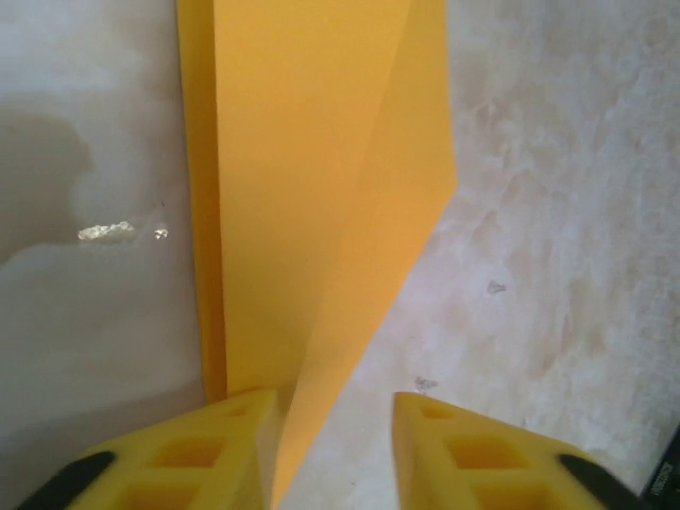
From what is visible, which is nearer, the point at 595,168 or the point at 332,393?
the point at 332,393

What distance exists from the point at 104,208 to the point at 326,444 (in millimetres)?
83

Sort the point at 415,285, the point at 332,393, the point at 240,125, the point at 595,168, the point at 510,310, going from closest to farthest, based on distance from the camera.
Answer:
1. the point at 240,125
2. the point at 332,393
3. the point at 415,285
4. the point at 510,310
5. the point at 595,168

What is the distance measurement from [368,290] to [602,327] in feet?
0.66

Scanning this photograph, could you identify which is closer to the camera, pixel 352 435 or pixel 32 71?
pixel 32 71

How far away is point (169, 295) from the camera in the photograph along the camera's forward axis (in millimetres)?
87

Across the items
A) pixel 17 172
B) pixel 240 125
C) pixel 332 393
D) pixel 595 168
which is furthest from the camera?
pixel 595 168

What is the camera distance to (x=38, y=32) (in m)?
0.07

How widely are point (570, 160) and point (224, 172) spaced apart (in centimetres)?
18.8

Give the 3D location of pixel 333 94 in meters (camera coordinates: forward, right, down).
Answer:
(0.105, 0.000, -0.042)

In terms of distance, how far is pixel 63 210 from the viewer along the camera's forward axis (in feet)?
0.24

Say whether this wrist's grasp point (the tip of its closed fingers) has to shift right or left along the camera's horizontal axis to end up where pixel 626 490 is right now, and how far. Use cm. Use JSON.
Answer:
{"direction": "right", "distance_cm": 3.9}

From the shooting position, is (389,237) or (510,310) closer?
(389,237)

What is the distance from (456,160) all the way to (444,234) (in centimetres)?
2.7

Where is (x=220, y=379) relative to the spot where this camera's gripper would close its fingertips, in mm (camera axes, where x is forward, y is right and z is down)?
(1, -26, -7)

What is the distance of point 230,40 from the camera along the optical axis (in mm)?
89

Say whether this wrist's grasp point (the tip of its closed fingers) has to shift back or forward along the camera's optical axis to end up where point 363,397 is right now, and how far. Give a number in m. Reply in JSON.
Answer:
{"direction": "forward", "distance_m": 0.031}

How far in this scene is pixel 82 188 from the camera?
0.08 m

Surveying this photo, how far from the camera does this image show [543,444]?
0.07 m

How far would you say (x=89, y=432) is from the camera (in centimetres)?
7.9

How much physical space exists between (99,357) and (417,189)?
0.10 meters

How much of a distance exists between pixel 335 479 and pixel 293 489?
1.4cm

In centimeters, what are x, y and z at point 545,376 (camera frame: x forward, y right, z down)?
(20.2, 10.3, 5.7)

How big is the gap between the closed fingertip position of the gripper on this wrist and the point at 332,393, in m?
0.02

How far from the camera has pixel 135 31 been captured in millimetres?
81

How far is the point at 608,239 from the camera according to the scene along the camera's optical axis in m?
0.25

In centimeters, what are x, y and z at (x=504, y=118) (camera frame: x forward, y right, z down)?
(16.8, 6.9, -5.7)
